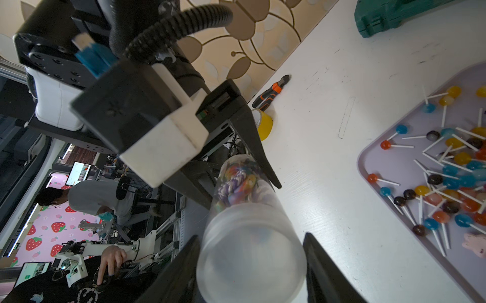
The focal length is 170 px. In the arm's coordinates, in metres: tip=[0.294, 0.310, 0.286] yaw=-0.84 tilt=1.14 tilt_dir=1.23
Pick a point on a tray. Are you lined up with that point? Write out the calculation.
Tray: at (390, 163)
Where the gripper would land if it went straight down: (375, 242)
Error right in the image ≈ 0.052 m
Error up in the image ≈ 0.108 m
Image right, in the arm's axes = (cos(yaw), sin(yaw)) = (cos(-0.84), sin(-0.84)) = (0.667, -0.745)
Image up, in the arm's axes = (-sin(yaw), cos(yaw)) = (0.745, 0.667)
Move = error right × image right + error up × image up = 0.052 × (0.667, -0.745) + 0.108 × (0.745, 0.667) = (0.115, 0.033) m
Goal = tip + move = (0.294, 0.310) + (0.115, 0.033) = (0.409, 0.343) m
Distance to move = √(0.115² + 0.033²) = 0.120 m
Lined up (within 0.02 m)? 0.120 ≥ 0.02, so no
